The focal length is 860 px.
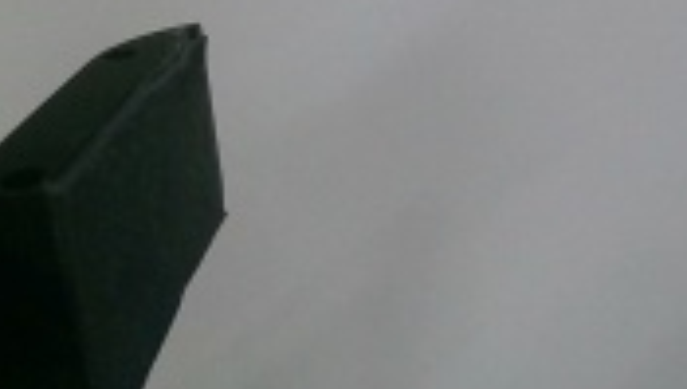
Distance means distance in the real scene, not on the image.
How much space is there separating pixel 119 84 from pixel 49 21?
94 millimetres

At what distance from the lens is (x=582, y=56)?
195 mm

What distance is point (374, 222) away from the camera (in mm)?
172

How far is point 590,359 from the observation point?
0.170m

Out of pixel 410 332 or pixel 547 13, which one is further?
pixel 547 13

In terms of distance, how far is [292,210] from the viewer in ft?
0.559

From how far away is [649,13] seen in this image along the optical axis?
0.203 metres

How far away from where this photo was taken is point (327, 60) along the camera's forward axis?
0.183 metres

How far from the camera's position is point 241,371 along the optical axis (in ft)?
0.520

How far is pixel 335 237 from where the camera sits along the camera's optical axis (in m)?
0.170

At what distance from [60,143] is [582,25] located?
0.486 ft

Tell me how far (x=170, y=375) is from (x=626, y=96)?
0.116m

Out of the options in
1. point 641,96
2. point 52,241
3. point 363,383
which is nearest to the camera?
point 52,241

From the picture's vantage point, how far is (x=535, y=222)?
0.178m

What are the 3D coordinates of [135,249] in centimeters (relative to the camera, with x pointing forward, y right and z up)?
(8.9, -2.0, -0.5)

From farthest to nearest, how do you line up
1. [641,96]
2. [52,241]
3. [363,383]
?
1. [641,96]
2. [363,383]
3. [52,241]

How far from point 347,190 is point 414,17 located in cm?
4.5

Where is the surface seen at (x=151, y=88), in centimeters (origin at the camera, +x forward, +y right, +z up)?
(9.3, -2.0, 1.1)

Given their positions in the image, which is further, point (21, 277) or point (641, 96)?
point (641, 96)

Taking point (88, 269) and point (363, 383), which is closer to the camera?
point (88, 269)

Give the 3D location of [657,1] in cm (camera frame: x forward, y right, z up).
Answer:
(20.5, 7.9, 4.9)

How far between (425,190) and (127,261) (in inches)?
3.82

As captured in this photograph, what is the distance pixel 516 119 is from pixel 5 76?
0.104 meters
